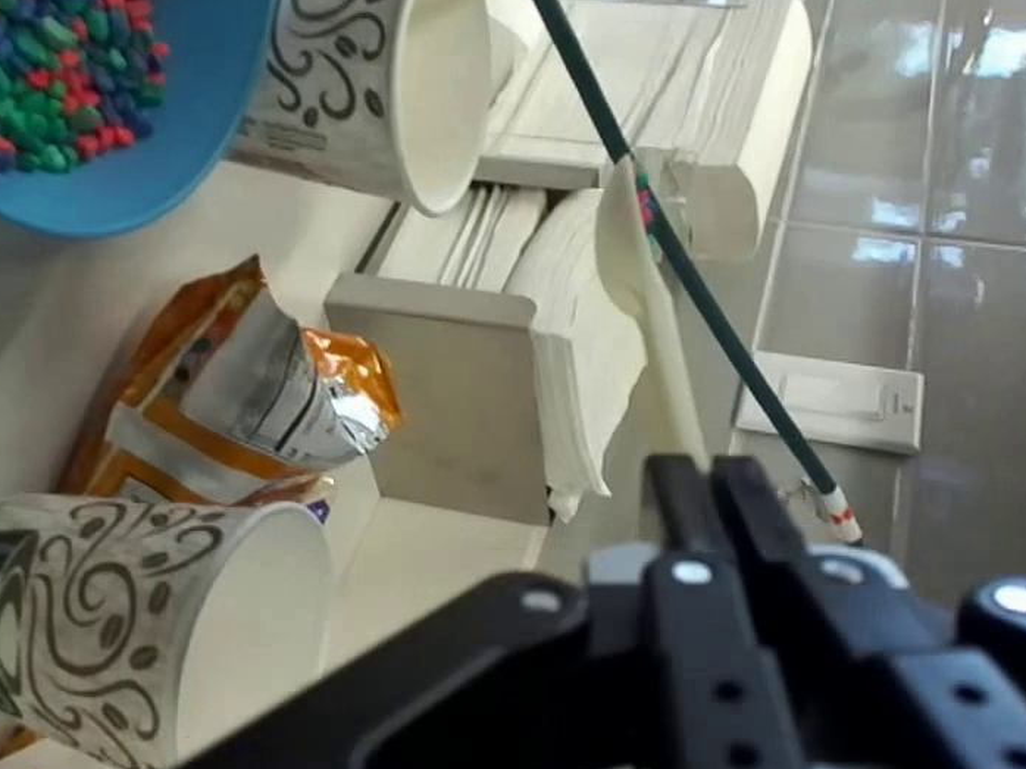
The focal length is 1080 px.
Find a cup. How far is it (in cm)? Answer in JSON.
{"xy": [113, 616], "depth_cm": 26.7}
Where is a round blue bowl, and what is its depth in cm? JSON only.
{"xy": [93, 202], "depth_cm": 28.7}
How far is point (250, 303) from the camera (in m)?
0.37
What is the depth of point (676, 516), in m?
0.15
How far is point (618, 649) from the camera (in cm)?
12.2
